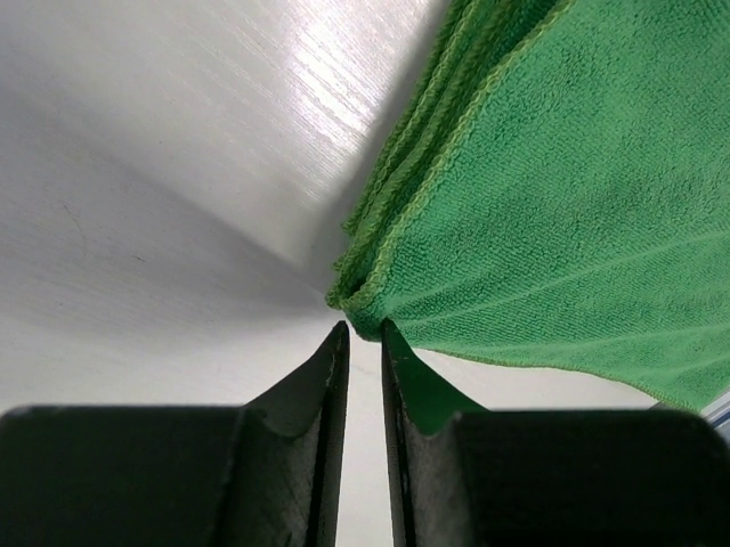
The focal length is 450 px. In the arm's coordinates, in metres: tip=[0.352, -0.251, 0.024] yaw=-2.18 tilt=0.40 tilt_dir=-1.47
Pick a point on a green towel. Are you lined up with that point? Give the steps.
Green towel: at (538, 222)
Spot straight below the gripper: (363, 330)
Gap right in the image ≈ 0.057 m
Gap up in the image ≈ 0.034 m
Image right, in the arm's axes = (cos(yaw), sin(yaw)) = (cos(-2.18), sin(-2.18)) = (-0.572, -0.820)
Image up, in the arm's axes = (-sin(yaw), cos(yaw)) = (0.820, -0.572)
Move = gap right * image right + gap up * image up = 0.057 * (-0.572, -0.820) + 0.034 * (0.820, -0.572) = (-0.005, -0.066) m
Target = tip + move = (0.352, -0.251) + (-0.005, -0.066) = (0.347, -0.317) m
Length of the move = sqrt((-0.005)^2 + (-0.066)^2) = 0.066 m
Lined up (within 0.02 m)? 0.066 >= 0.02, so no
